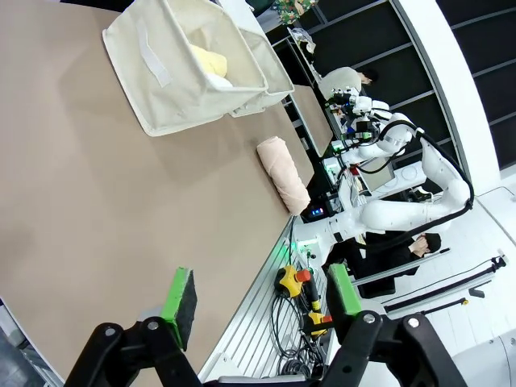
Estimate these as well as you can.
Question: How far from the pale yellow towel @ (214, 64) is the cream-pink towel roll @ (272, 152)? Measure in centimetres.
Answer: 27.5 centimetres

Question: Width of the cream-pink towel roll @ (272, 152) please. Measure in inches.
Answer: 2.6 inches

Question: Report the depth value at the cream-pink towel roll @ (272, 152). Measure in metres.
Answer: 0.746 metres

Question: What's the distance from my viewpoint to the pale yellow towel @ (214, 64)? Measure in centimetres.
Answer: 57.5 centimetres

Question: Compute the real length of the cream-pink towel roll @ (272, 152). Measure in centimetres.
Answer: 21.5 centimetres

